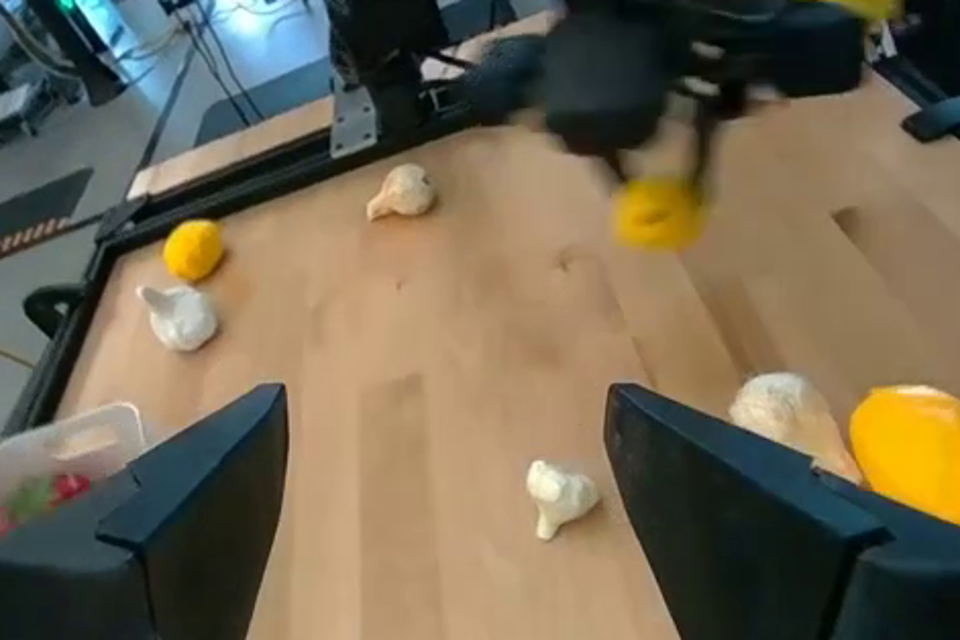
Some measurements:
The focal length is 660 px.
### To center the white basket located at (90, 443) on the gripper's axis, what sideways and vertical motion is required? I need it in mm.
Left 219 mm, down 189 mm.

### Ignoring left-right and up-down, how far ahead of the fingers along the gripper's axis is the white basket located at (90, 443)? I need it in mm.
302 mm.

